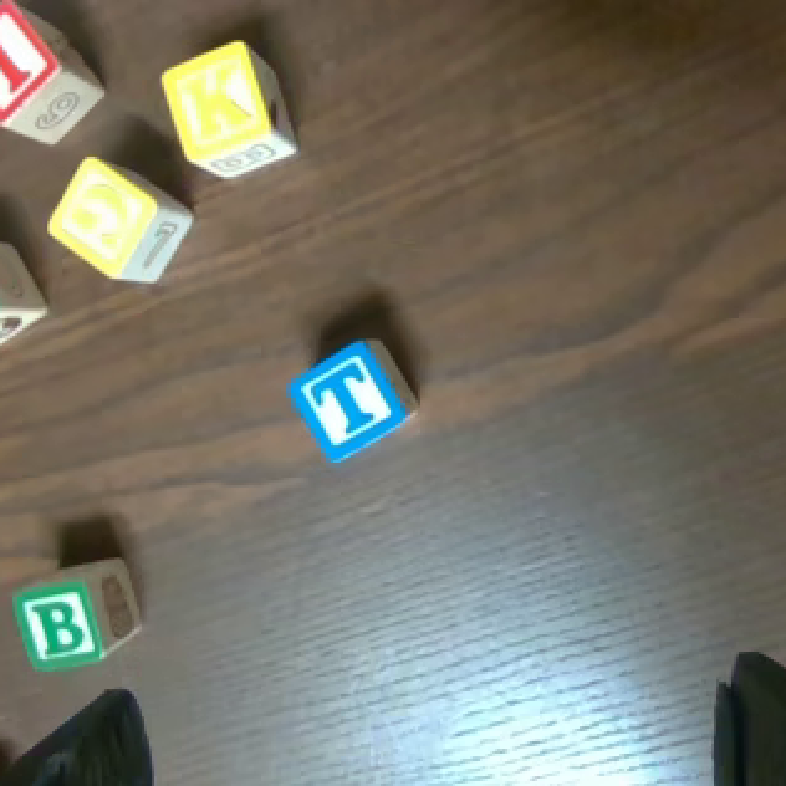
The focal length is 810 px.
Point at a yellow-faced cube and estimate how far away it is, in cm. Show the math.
Location: (118, 222)
Opposite edges: (93, 264), (144, 182)
Span in pixels = √((144 − 93)² + (264 − 182)²) = 97 px
True span ≈ 3.2 cm
Distance from the camera = focal length × true span ÷ span in pixels = 810 × 3.2 ÷ 97 = 26.7 cm
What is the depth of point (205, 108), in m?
0.26
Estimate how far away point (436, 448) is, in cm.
29.1
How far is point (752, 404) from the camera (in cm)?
27.2
